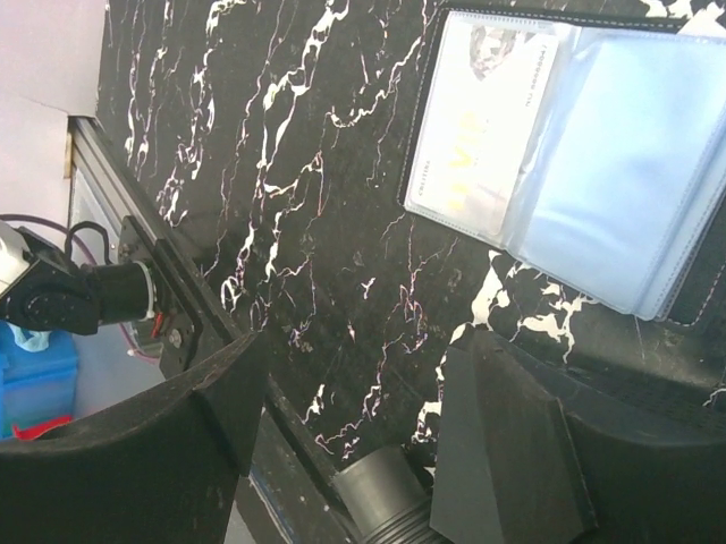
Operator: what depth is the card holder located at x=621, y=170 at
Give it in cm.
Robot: About 17.9 centimeters.
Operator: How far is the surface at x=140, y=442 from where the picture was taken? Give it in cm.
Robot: Estimated at 7.0 centimeters.
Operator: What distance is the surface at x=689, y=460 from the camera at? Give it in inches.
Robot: Depth: 1.8 inches.
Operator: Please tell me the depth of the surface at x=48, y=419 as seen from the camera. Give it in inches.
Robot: It's 33.2 inches away.
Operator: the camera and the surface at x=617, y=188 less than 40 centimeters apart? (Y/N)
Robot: Y
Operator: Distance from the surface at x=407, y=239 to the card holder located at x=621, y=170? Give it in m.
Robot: Roughly 0.120 meters.
